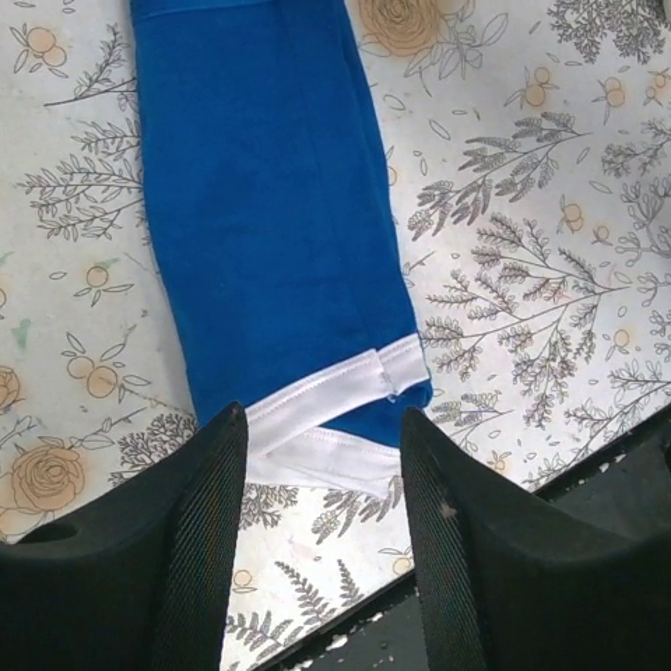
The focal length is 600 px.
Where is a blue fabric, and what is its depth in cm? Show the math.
Position in the image: (263, 153)
Edge pixels: (146, 215), (385, 170)
Apparent size = sqrt((385 - 146)**2 + (215 - 170)**2) = 243 px
Actual size ~ 10.0 cm
Depth = focal length * actual size / apparent size = 600 * 10.0 / 243 = 24.7 cm
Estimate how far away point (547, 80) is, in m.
0.29
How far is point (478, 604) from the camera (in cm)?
7.0
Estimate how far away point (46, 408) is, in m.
0.23
